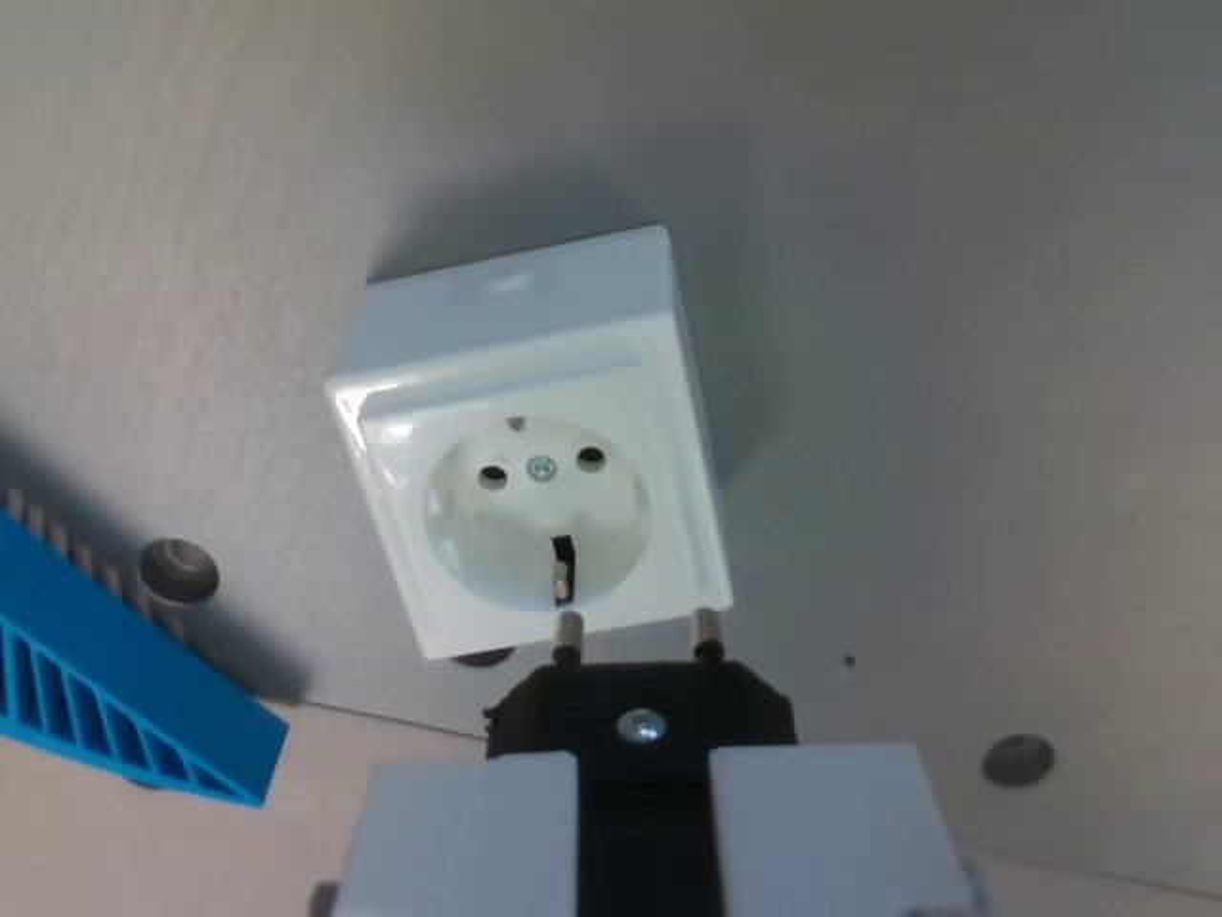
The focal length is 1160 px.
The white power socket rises 51 mm from the work surface.
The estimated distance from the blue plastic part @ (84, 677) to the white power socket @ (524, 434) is 110 mm.
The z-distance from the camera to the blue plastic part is 241 mm.
